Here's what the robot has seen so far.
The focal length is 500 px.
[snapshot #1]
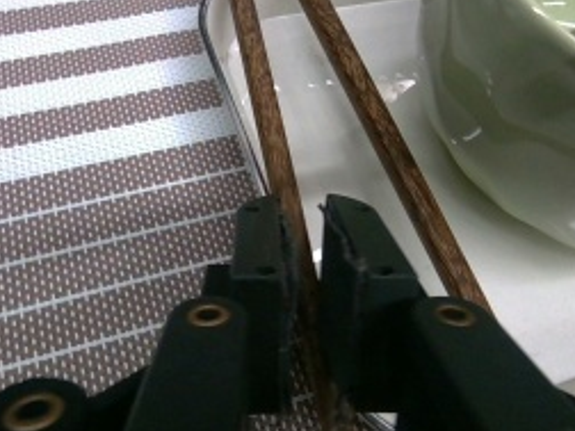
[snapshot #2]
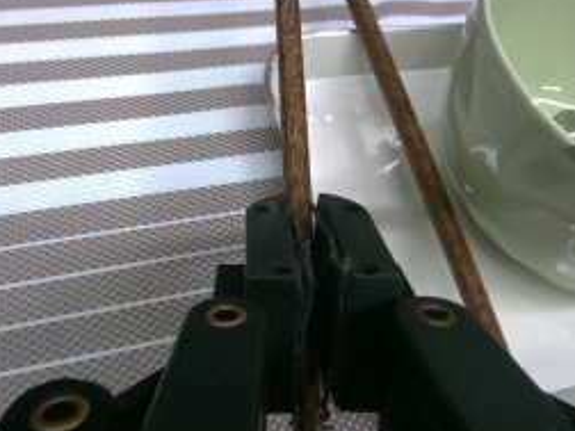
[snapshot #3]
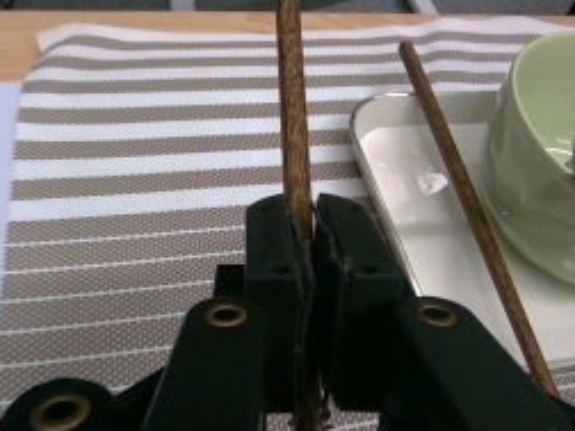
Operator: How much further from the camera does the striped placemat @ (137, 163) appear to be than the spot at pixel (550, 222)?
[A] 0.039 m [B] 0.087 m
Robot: A
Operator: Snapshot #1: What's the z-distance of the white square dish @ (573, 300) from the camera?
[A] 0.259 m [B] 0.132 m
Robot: B
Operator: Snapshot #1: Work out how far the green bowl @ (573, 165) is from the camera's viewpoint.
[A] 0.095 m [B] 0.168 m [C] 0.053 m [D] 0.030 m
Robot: A
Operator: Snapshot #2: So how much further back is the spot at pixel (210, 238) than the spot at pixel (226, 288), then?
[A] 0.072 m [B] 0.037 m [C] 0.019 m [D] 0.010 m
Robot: A
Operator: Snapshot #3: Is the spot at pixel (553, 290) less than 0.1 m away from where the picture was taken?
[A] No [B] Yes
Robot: A
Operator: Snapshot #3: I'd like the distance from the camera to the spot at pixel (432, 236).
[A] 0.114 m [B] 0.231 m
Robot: B
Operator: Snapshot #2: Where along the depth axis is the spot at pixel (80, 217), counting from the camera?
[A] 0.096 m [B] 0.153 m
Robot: B
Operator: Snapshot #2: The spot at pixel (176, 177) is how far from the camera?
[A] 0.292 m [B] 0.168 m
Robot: B
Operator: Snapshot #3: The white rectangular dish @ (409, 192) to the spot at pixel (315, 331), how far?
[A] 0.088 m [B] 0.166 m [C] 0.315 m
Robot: B
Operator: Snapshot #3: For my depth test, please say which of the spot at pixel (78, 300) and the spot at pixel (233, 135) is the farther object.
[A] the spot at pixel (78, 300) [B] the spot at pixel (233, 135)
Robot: B
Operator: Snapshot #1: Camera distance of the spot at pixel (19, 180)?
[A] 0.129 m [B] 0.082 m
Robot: A
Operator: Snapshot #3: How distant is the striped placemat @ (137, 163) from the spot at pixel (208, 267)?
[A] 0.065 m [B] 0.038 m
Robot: A
